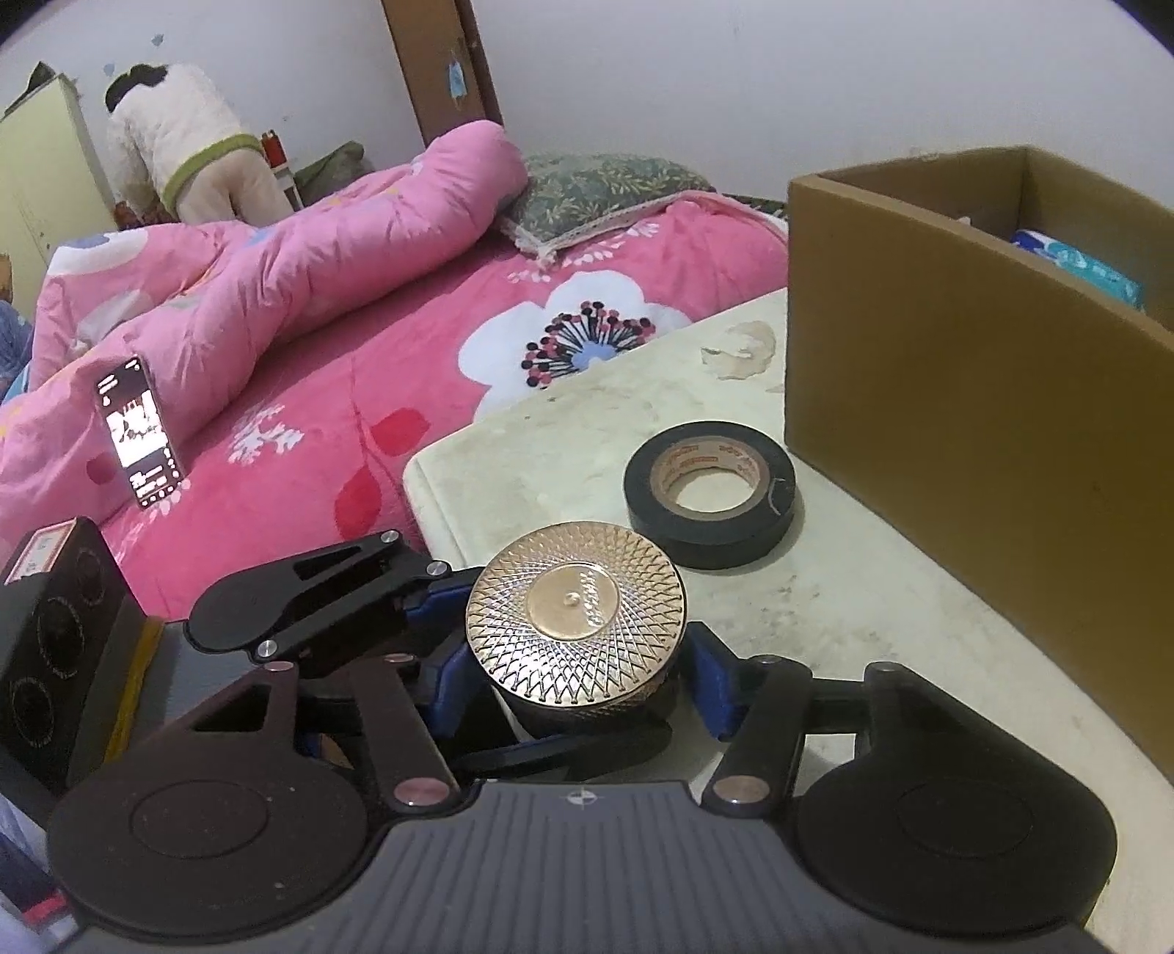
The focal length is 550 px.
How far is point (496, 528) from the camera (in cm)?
21.3
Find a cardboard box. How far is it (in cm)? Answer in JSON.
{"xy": [984, 398], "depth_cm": 12.6}
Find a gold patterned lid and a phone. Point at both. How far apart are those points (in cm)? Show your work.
Gold patterned lid: pixel (577, 614), depth ≈ 11.5 cm
Phone: pixel (128, 402), depth ≈ 41.9 cm
Difference across the image ≈ 48.5 cm
Depth difference = 41.9 − 11.5 = 30.4 cm
Straight-line distance = √(difference across the image² + depth difference²) = √(48.5² + 30.4²) = 57.2 cm
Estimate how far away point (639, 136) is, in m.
1.47
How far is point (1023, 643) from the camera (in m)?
0.15
